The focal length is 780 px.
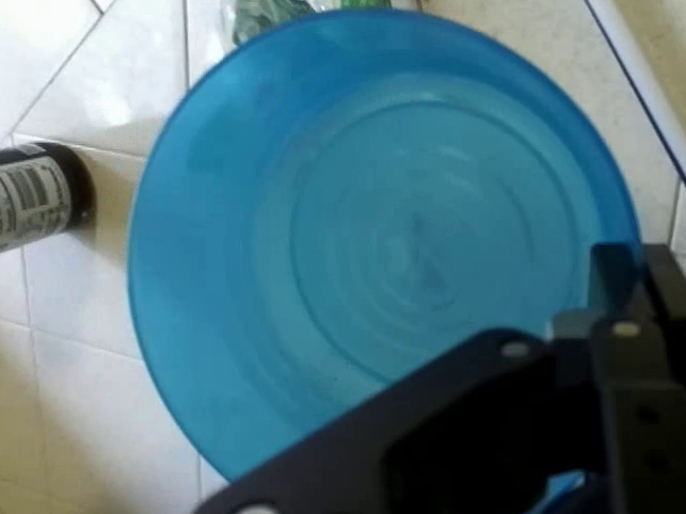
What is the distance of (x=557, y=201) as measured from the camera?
0.18 m

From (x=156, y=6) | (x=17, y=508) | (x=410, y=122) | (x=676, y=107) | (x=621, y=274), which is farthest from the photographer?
(x=17, y=508)

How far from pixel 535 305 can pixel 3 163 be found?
0.27 m

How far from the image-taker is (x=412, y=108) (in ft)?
0.61

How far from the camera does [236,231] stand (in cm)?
20.8

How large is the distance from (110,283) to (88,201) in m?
0.04

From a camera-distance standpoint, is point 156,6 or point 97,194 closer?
point 156,6

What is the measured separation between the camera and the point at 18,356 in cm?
47.4

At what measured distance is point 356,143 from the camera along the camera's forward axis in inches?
7.58

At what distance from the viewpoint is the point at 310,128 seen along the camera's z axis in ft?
0.64

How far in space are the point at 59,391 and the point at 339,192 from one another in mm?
320

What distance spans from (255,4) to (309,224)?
0.486 feet

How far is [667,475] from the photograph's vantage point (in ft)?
0.27

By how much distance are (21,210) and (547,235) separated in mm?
268

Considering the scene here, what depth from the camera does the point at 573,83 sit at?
0.27 m

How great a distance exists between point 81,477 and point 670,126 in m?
0.38

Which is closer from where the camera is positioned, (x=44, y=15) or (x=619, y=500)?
(x=619, y=500)

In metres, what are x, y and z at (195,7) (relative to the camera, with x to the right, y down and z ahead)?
(-0.061, -0.105, 0.341)

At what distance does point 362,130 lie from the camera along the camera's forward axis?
191 millimetres

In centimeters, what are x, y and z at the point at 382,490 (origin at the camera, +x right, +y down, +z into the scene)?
(0.5, 2.7, 9.4)

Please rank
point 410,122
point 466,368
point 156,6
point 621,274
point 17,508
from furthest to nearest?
1. point 17,508
2. point 156,6
3. point 410,122
4. point 621,274
5. point 466,368

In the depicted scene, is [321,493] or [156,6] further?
[156,6]

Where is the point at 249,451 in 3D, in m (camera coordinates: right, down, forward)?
(-0.023, 0.049, 0.207)
